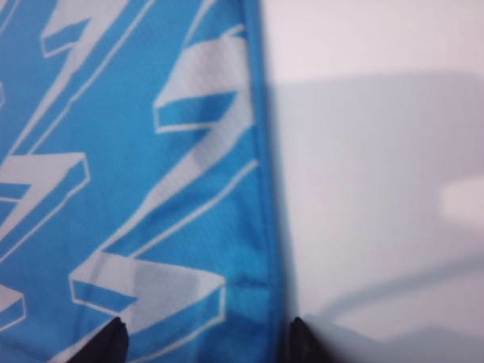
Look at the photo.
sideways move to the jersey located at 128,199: 4 cm to the left.
